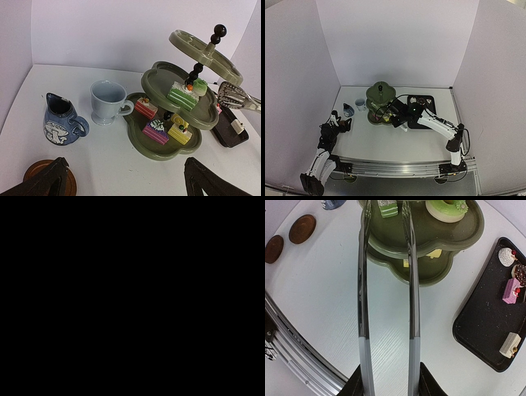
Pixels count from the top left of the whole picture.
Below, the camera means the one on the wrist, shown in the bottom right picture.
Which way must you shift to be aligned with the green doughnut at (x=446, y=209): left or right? right
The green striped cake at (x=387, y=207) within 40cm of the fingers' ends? yes
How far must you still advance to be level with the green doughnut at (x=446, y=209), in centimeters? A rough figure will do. approximately 15cm
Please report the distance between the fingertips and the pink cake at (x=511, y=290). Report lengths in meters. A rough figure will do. approximately 0.37m
